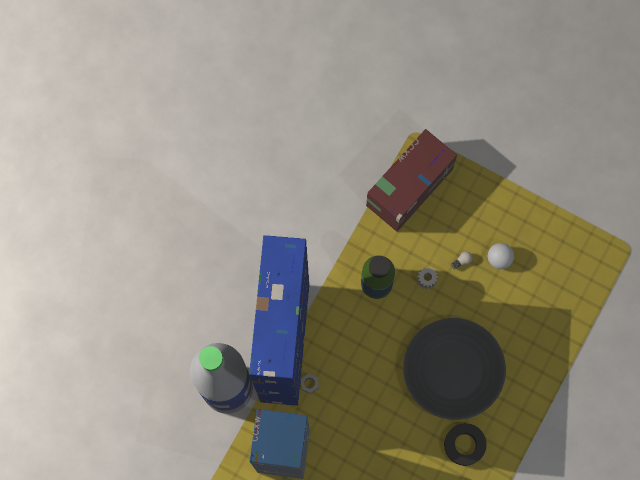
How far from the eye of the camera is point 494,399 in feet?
6.726

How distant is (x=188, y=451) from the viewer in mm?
2060

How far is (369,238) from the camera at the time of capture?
6.996 ft

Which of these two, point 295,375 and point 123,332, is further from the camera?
point 123,332

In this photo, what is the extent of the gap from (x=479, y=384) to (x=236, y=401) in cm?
37.0

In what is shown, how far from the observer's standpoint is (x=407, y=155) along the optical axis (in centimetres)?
208.1

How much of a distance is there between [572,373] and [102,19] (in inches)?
36.28

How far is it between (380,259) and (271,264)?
236 millimetres

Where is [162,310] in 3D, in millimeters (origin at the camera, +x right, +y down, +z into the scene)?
(-239, 107, 2110)

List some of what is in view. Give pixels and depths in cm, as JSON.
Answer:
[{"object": "bottle", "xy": [377, 277], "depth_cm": 200.3}]

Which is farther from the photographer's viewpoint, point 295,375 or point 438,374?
point 438,374

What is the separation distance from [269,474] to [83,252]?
443 mm

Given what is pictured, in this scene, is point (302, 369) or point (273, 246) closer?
point (273, 246)

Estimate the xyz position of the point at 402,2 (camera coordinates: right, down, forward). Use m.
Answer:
(0.132, -0.380, 2.224)

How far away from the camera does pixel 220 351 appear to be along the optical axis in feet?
6.127

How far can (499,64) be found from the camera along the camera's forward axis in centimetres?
219.8

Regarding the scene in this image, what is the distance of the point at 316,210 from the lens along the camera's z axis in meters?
2.145

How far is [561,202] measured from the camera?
214.5cm
